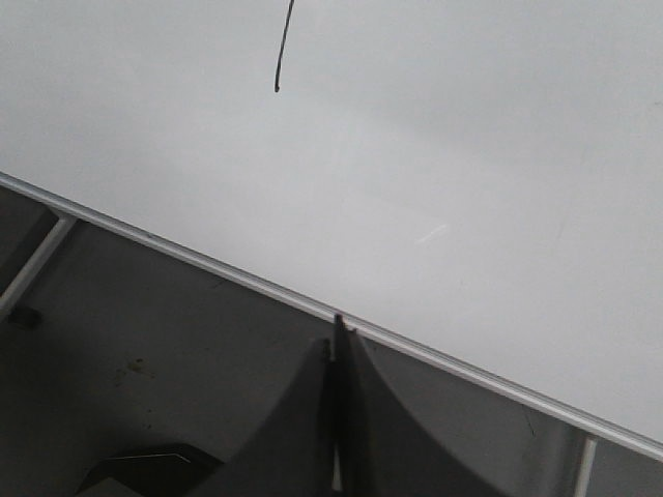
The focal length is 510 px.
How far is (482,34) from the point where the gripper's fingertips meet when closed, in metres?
0.269

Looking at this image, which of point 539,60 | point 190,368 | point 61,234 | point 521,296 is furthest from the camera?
point 61,234

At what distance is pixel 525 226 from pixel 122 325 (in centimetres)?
111.5

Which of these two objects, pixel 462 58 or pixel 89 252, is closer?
pixel 462 58

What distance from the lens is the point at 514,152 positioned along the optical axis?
34.2 centimetres

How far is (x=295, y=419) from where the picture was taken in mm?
79

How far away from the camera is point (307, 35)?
362 millimetres

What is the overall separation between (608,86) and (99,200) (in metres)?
0.465

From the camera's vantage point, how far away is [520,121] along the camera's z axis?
33.1 cm

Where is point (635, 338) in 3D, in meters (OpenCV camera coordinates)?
(0.221, 0.073, 0.370)

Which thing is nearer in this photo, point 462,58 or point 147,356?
point 462,58

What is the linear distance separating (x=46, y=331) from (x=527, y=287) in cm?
122.3

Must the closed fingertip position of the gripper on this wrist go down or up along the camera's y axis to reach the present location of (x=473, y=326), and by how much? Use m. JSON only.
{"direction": "down", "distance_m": 0.042}

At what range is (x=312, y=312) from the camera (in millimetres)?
483

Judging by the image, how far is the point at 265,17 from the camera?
0.369 m

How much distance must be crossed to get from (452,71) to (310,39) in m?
0.103

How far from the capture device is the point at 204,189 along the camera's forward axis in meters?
0.471

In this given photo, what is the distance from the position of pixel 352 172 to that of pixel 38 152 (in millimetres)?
348

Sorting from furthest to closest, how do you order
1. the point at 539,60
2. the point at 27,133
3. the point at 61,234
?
1. the point at 61,234
2. the point at 27,133
3. the point at 539,60

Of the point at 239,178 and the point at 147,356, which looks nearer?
the point at 239,178

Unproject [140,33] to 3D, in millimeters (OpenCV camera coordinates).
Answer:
(-153, -165, 418)

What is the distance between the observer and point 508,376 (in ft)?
1.413

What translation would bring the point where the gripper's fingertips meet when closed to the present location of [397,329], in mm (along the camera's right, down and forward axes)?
(59, 51, 341)

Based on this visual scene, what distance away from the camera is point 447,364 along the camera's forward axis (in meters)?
0.447

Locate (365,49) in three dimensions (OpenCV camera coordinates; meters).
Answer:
(0.025, -0.128, 0.350)

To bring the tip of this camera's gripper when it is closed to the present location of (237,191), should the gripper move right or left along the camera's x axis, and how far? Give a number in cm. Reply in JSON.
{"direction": "left", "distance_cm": 8.4}

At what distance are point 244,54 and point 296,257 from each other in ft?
0.584
